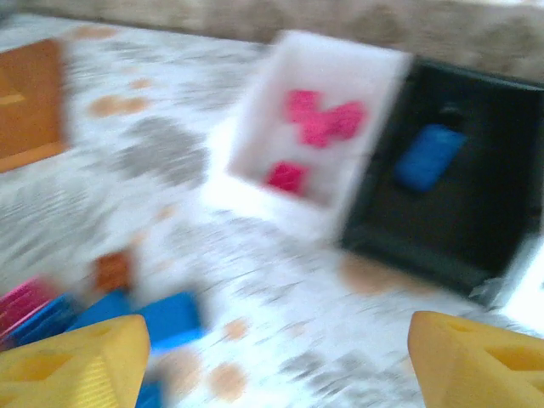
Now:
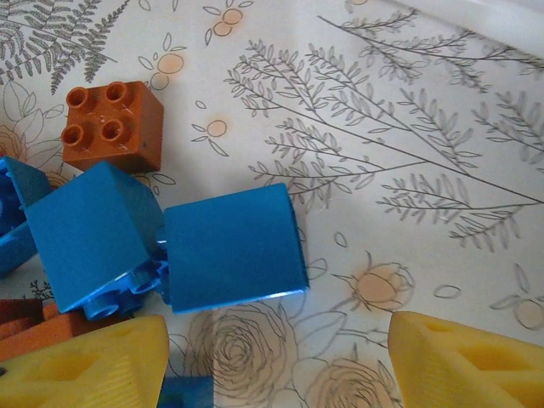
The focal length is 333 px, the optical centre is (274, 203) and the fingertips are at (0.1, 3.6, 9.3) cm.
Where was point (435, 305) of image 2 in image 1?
[262, 332]
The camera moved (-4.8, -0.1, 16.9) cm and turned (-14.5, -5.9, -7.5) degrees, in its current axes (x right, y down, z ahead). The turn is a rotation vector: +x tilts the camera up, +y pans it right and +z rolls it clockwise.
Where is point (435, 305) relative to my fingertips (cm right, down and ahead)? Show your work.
Same point in image 1: (262, 332)
Lens distortion: small
Without the rotation = (262, 332) rotated by (14.5, 5.9, 7.5) degrees = (286, 242)
Parallax in x = 286 - 435 = -149 px
Pixels from centre = 286 - 274 = 12 px
Depth = (focal length * move right - pixels from centre * move ahead) / parallax = (333 * (-4.8) - 12 * 16.9) / (-149) = (-1598.4 - 202.8) / (-149) = -1801.2 / (-149) = 12.1 cm
Right of the camera = (x - centre x) * depth / focal length = (435 - 274) * 12.1 / 333 = 5.9 cm
Down from the camera = (y - centre y) * depth / focal length = (305 - 203) * 12.1 / 333 = 3.7 cm
Offset = (right, down, depth) - fingertips = (5.9, 3.7, 12.1) - (0.1, 3.6, 9.3) = (5.8, 0.1, 2.8) cm
Would the fingertips close on that exact spot? no
